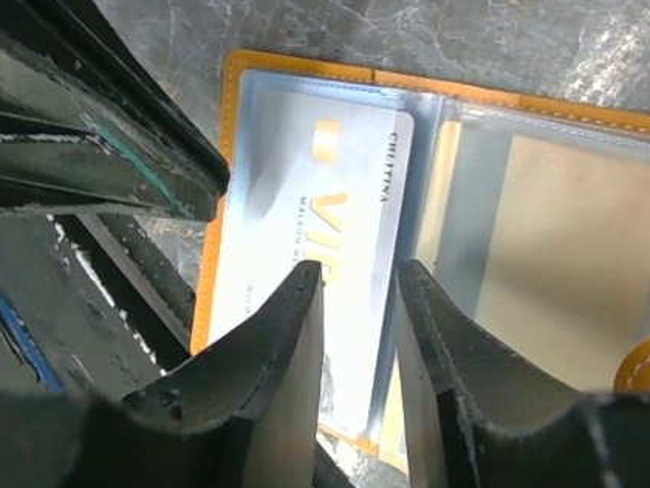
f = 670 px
Estimate the camera's range to the pale card at pixel column 325, row 209. Report lengths in centimetres. Reply in plain English.
From the lens, the pale card at pixel column 325, row 209 is about 18.2 centimeters away.
Estimate the camera's range to the surface at column 362, row 338. Report lengths in centimetres. Reply in plain English.
From the lens, the surface at column 362, row 338 is about 17.8 centimeters away.
Estimate the camera's range to the surface at column 314, row 264. Report lengths in centimetres. Reply in plain English.
From the lens, the surface at column 314, row 264 is about 14.2 centimeters away.
Estimate the camera's range to the surface at column 483, row 202. Report lengths in centimetres. Reply in plain English.
From the lens, the surface at column 483, row 202 is about 15.4 centimeters away.
